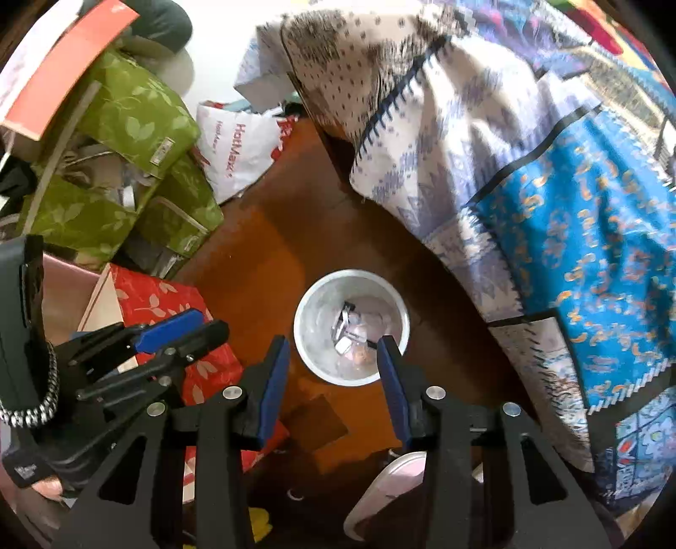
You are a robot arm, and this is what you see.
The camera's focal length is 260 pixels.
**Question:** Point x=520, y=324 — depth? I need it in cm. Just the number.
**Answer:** 19.1

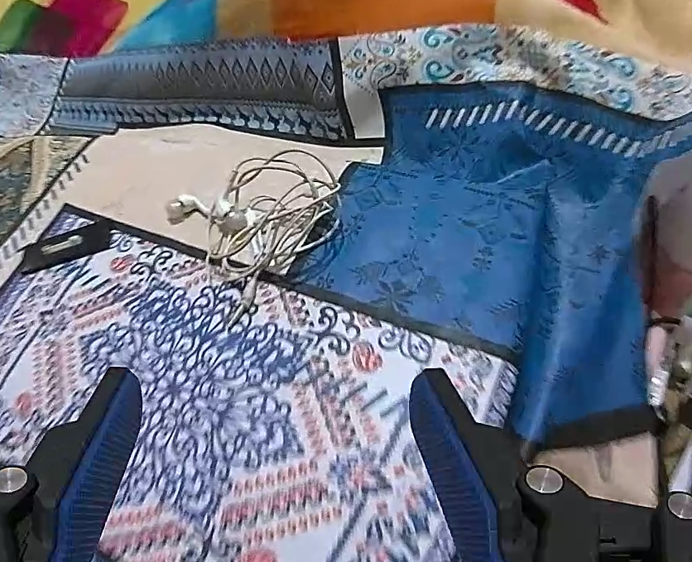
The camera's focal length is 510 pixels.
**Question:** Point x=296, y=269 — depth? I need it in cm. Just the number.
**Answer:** 27.6

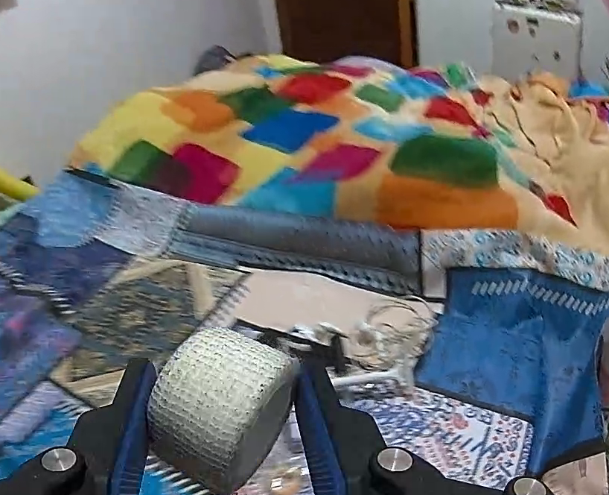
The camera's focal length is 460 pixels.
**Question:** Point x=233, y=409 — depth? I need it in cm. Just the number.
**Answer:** 9.0

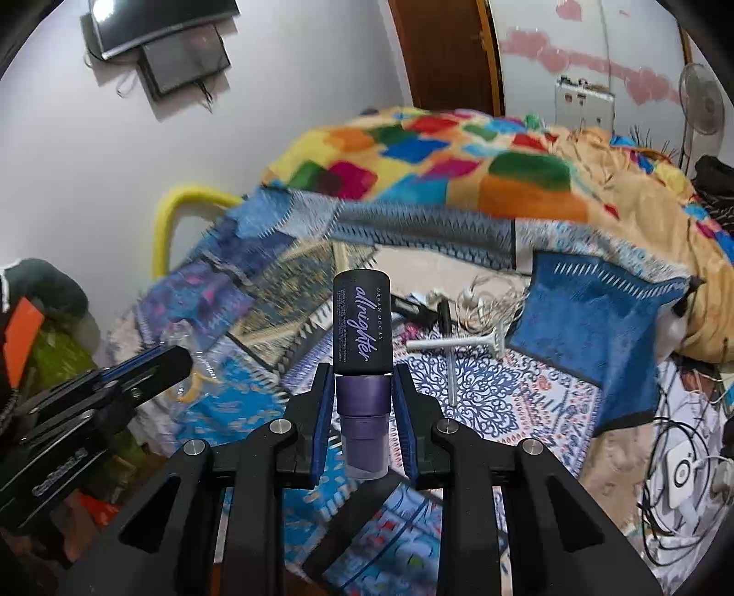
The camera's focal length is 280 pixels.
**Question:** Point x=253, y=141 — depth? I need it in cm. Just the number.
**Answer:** 122.4

